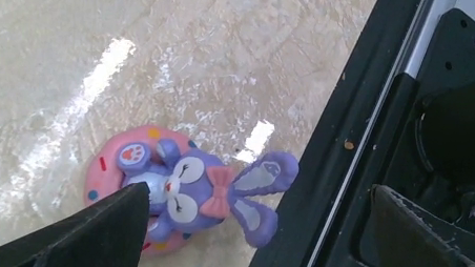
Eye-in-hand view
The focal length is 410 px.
Gripper's leading side when heading for the pink donut at 104,177, camera view: left or right? left
Once the picture is given a quarter turn to the left, is the purple bunny toy at 195,191 positioned lower or higher than the pink donut at 104,177? higher
